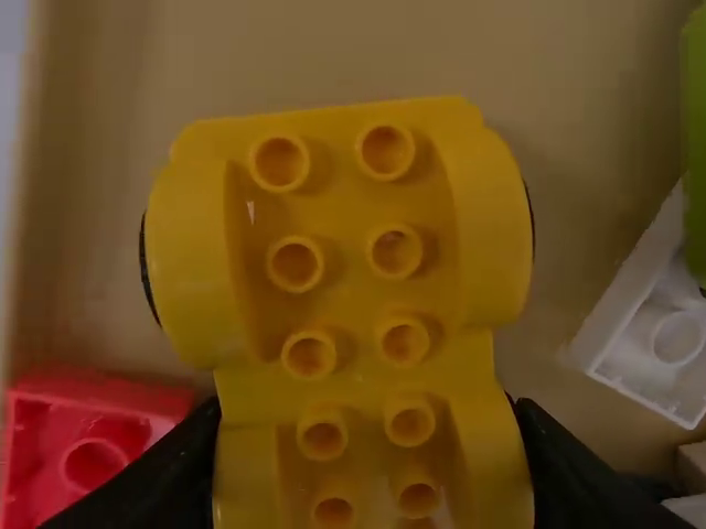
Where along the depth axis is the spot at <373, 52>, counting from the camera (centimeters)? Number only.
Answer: 8.6
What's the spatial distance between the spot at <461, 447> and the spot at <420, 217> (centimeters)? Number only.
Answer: 3.7
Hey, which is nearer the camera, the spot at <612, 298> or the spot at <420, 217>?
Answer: spot at <420, 217>
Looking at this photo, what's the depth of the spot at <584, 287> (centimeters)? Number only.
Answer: 10.1
